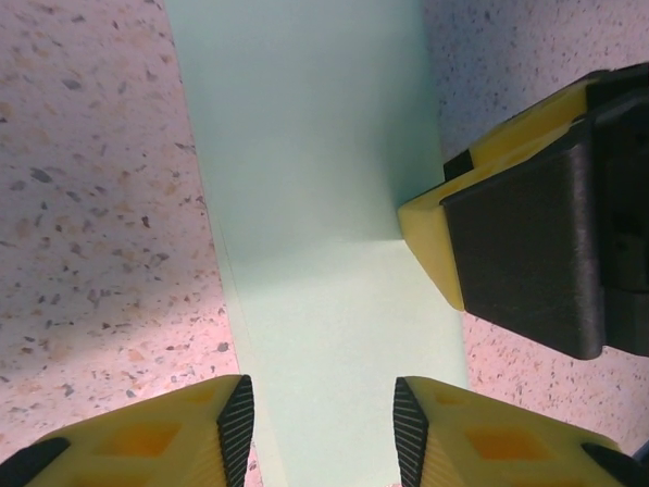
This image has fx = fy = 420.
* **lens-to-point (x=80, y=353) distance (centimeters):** 12.1
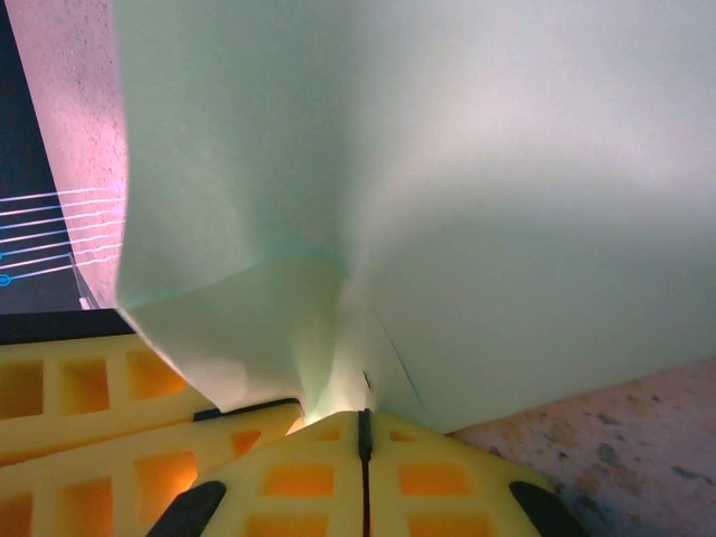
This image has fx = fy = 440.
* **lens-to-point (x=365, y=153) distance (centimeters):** 7.5
